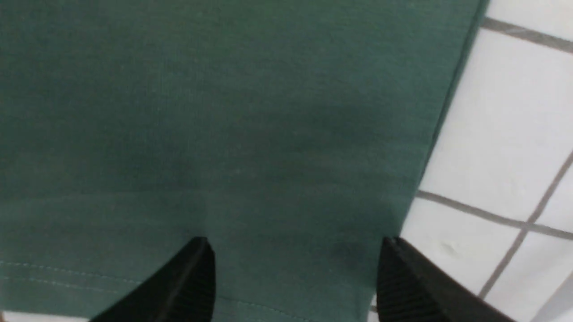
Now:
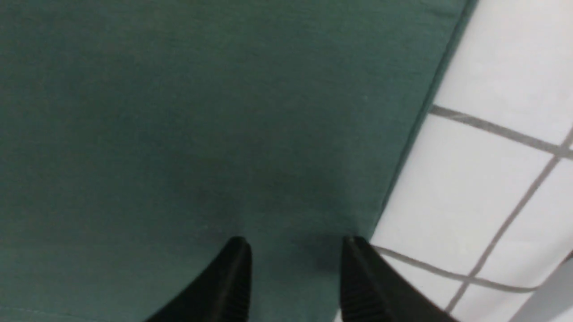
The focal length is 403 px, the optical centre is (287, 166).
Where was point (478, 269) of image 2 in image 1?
[538, 214]
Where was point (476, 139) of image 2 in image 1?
[535, 57]
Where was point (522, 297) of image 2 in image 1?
out of view
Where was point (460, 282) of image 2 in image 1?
[518, 230]
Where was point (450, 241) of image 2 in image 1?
[506, 181]
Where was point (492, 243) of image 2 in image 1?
[554, 182]
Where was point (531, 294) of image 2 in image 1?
out of view
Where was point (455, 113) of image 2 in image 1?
[511, 28]
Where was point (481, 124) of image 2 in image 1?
[542, 39]
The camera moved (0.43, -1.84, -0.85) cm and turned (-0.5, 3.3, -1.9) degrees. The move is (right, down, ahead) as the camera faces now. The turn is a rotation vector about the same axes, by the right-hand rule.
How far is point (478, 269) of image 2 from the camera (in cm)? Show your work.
Same point in image 1: (538, 214)
Lens distortion: small
Without the rotation = (538, 214) rotated by (0.5, -3.3, 1.9) degrees = (505, 217)
Shift in y = 217 - 269 = -52 px
Pixels from centre = 217 - 166 = 51 px
Depth = (focal length * move down - pixels from centre * move ahead) / shift = (403 * (-1.84) - 51 * (-0.85)) / (-52) = (-741.52 - (-43.35)) / (-52) = -698.17 / (-52) = 13.4 cm
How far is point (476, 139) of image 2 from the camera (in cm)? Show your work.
Same point in image 1: (535, 57)
Lens distortion: small
Without the rotation = (535, 57) rotated by (0.5, -3.3, 1.9) degrees = (508, 65)
Shift in y = 65 - 139 = -74 px
Pixels from centre = 65 - 166 = -101 px
Depth = (focal length * move down - pixels from centre * move ahead) / shift = (403 * (-1.84) - (-101) * (-0.85)) / (-74) = (-741.52 - 85.85) / (-74) = -827.37 / (-74) = 11.2 cm
